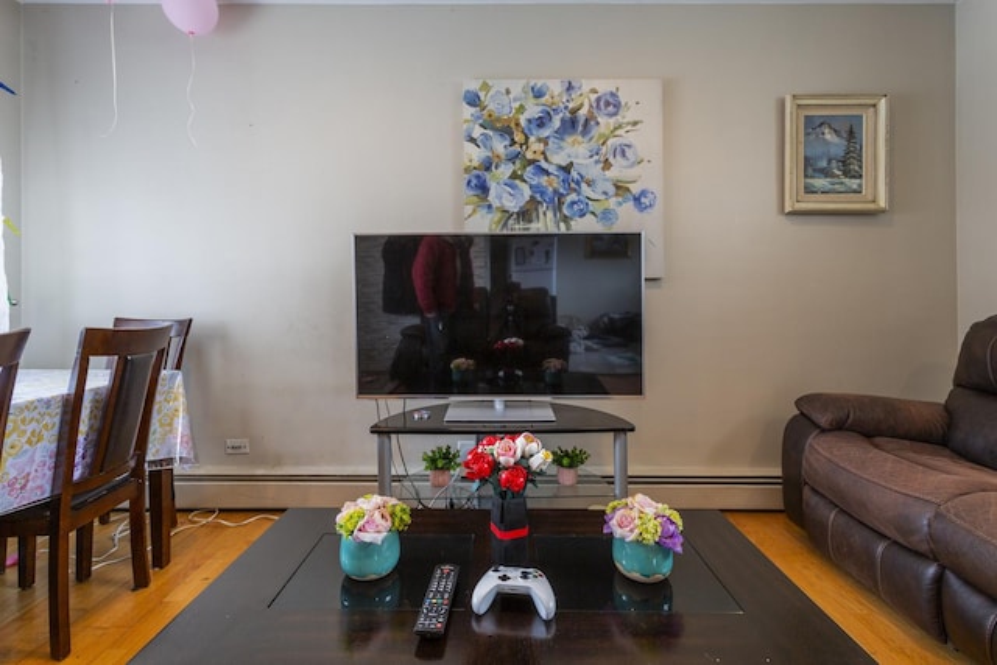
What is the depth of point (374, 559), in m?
1.09
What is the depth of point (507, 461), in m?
1.12
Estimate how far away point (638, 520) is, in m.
1.07
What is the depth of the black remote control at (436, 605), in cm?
96.6
